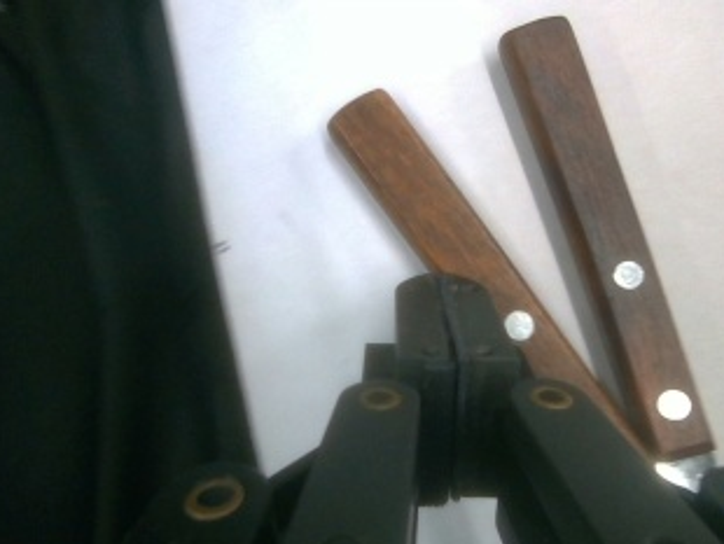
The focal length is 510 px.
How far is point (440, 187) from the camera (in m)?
0.111
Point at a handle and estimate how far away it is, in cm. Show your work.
Pixel: (538, 47)
Edge pixels: (575, 253), (641, 229)
Apparent size = √((641 − 575)² + (253 − 229)²) = 70 px
Physical size ≈ 1.4 cm
Distance from the camera = focal length × physical size / apparent size = 510 × 1.4 / 70 = 10.2 cm
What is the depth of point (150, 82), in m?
0.131
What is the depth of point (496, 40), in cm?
12.4
